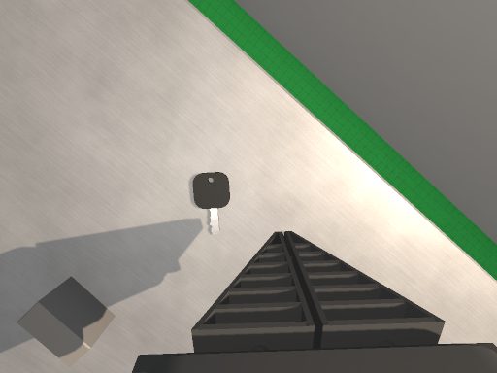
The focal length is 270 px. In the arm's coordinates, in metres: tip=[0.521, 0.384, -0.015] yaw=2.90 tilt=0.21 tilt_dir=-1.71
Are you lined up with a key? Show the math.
Key: pixel (212, 194)
Where the gripper would land: (273, 209)
Offset right in the image ≈ -0.047 m
Offset up in the image ≈ 0.013 m
Image right, in the arm's axes = (cos(yaw), sin(yaw)) = (cos(2.90), sin(2.90)) = (-0.971, 0.239)
Image up, in the arm's axes = (-sin(yaw), cos(yaw)) = (-0.239, -0.971)
Move = offset right · image right + offset up · image up = -0.047 · (-0.971, 0.239) + 0.013 · (-0.239, -0.971) = (0.043, -0.024) m
Goal = tip + move = (0.521, 0.384) + (0.043, -0.024) = (0.564, 0.360) m
Length of the move = √(0.043² + (-0.024)²) = 0.049 m
Lined up (within 0.02 m)? 0.049 ≥ 0.02, so no
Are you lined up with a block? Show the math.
Block: pixel (67, 321)
Where the gripper would land: (273, 209)
Offset right in the image ≈ -0.147 m
Offset up in the image ≈ -0.068 m
Image right, in the arm's axes = (cos(yaw), sin(yaw)) = (cos(2.90), sin(2.90)) = (-0.971, 0.239)
Image up, in the arm's axes = (-sin(yaw), cos(yaw)) = (-0.239, -0.971)
Move = offset right · image right + offset up · image up = -0.147 · (-0.971, 0.239) + (-0.068) · (-0.239, -0.971) = (0.159, 0.031) m
Goal = tip + move = (0.521, 0.384) + (0.159, 0.031) = (0.680, 0.415) m
Length of the move = √(0.159² + 0.031²) = 0.162 m
Lined up (within 0.02 m)? 0.162 ≥ 0.02, so no
